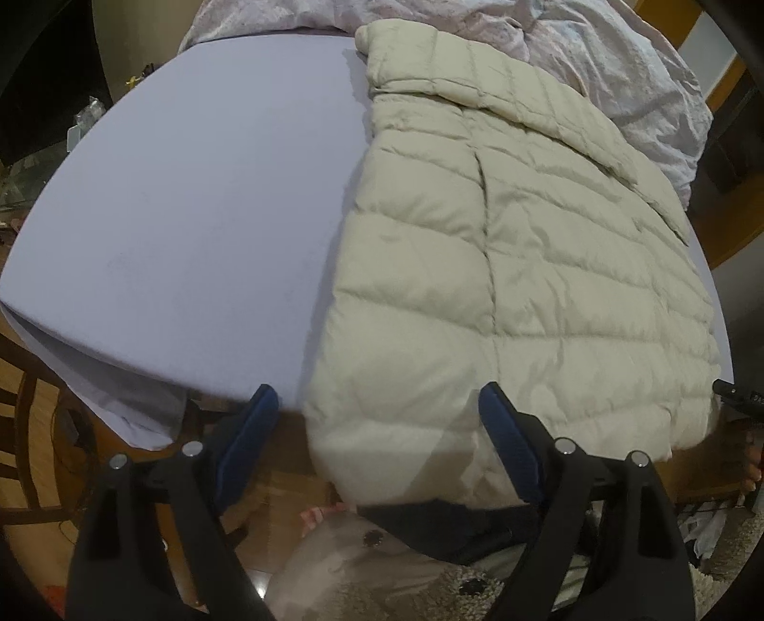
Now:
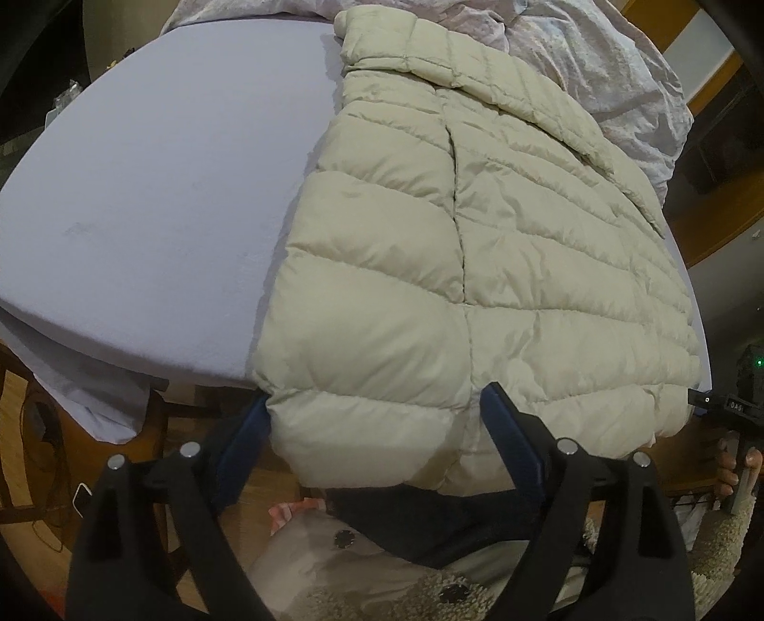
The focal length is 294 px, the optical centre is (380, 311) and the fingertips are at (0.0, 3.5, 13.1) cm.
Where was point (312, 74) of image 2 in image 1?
[339, 97]
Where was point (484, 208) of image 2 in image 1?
[513, 241]
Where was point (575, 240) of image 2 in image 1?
[599, 265]
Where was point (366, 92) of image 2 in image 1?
[395, 118]
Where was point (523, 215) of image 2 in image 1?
[549, 245]
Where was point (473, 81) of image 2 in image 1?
[499, 100]
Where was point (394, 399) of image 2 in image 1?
[430, 425]
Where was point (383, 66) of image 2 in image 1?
[410, 89]
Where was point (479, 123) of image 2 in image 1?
[506, 145]
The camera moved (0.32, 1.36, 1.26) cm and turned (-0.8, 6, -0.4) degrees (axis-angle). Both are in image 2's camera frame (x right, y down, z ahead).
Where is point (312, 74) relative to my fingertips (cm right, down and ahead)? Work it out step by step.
In image 1: (339, 97)
Lens distortion: too large to triangulate
Depth by eye: about 19.6 cm
Right of the camera: about -6.2 cm
Down from the camera: about -21.5 cm
Offset = (right, down, depth) - fingertips = (-6.2, -21.5, 19.6) - (0.0, 3.5, 13.1) = (-6.2, -25.0, 6.5) cm
Would closing now pinch that exact spot? no
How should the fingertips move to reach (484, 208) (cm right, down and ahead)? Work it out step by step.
In image 1: (513, 241)
Lens distortion: too large to triangulate
Depth by eye: about 14.4 cm
Right of the camera: about 5.6 cm
Down from the camera: about -5.5 cm
Offset = (right, down, depth) - fingertips = (5.6, -5.5, 14.4) - (0.0, 3.5, 13.1) = (5.6, -9.0, 1.3) cm
Would closing now pinch that exact spot? no
